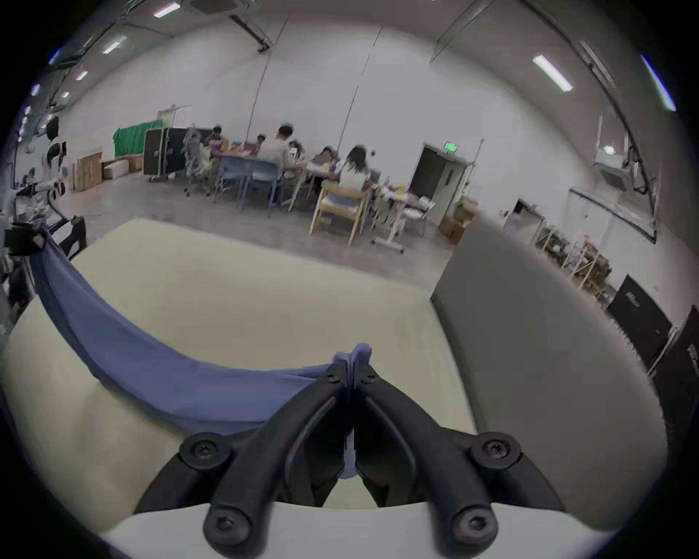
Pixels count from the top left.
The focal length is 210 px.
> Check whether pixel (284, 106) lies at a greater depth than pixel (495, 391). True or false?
true
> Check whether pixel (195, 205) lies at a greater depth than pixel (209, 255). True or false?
true
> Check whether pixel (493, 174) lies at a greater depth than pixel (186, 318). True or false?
true
